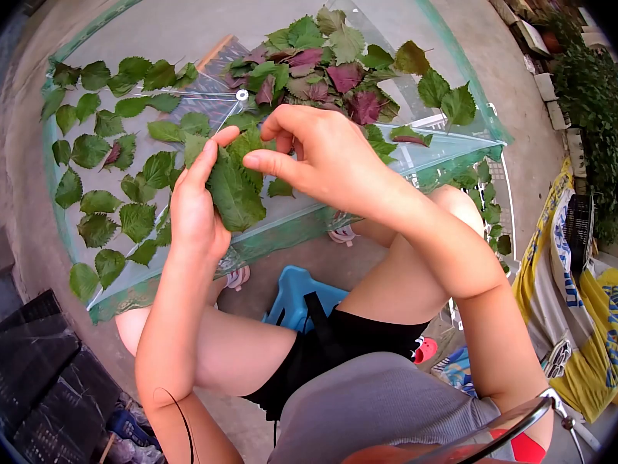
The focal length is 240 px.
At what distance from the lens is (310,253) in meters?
0.80

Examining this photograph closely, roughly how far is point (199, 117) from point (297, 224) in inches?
13.15

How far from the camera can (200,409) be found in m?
0.23

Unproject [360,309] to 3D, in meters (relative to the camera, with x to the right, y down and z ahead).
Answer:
(0.099, 0.148, 0.428)

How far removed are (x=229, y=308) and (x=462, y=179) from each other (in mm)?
856

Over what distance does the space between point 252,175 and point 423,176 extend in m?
0.20

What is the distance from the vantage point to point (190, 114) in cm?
38.5

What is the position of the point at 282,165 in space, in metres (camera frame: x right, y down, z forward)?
(-0.022, -0.054, 0.189)

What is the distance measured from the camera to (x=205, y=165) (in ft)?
0.64

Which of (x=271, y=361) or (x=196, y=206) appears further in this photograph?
(x=271, y=361)

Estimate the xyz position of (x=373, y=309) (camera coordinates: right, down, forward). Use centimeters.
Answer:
(11.6, 13.7, 39.4)

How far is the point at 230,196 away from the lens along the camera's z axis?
9.30 inches

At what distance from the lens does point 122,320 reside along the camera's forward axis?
0.24 meters

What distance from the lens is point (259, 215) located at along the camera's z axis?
0.796 ft

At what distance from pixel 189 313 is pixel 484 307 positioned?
34.1cm

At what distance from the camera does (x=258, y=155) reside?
0.19 metres

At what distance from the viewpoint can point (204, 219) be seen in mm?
192

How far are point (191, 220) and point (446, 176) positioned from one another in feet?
2.12

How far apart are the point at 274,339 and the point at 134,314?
0.27 m
